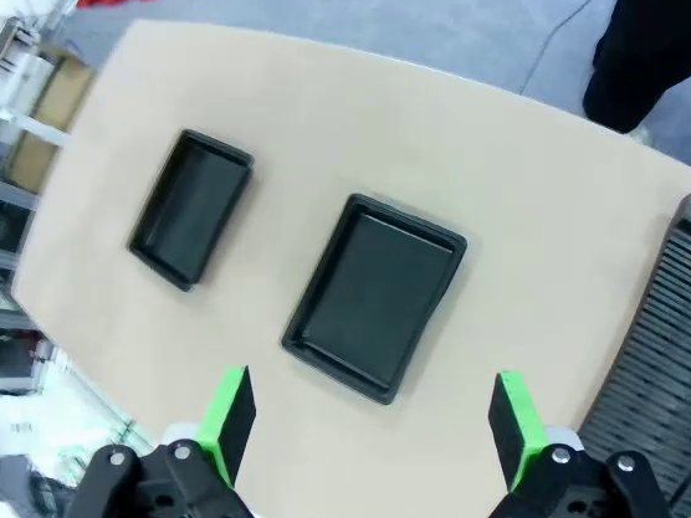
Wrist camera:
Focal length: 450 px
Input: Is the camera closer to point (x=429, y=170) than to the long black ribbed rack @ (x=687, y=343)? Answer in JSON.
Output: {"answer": false}
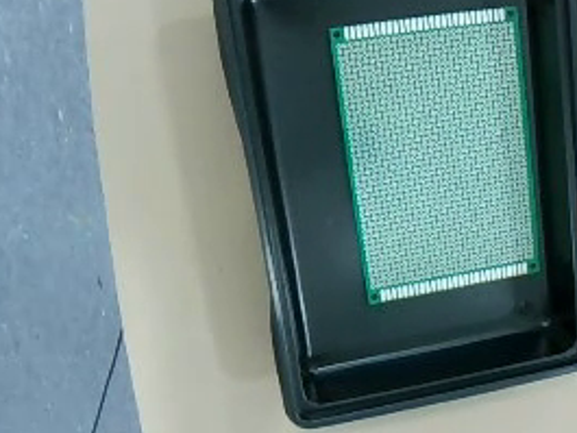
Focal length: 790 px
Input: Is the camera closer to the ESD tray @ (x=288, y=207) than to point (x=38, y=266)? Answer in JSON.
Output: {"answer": true}
